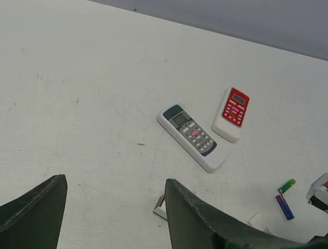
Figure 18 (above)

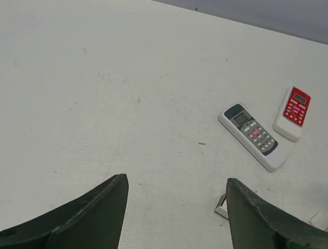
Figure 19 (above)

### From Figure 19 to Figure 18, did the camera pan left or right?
right

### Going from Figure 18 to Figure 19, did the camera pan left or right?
left

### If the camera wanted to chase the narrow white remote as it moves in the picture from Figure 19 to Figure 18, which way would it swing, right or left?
left

